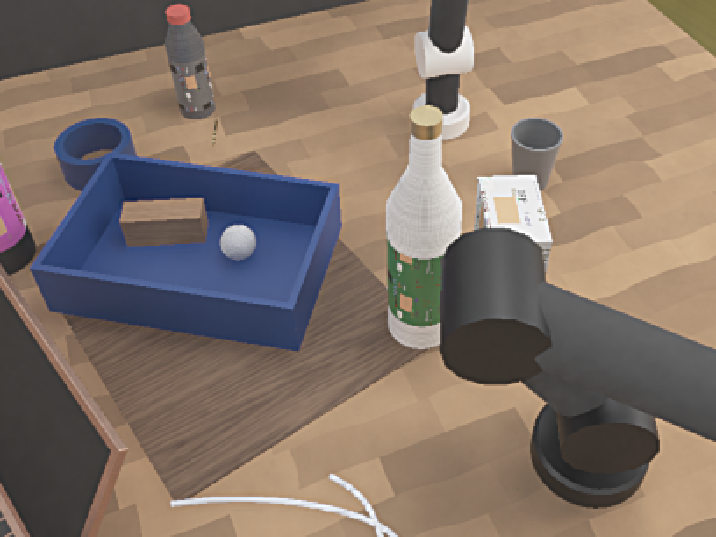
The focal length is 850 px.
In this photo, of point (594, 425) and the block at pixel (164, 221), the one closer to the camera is point (594, 425).
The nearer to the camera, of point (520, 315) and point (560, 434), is point (520, 315).
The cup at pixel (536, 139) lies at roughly 111.7 centimetres from the camera.
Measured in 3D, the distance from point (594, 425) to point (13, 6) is 102.3 centimetres.
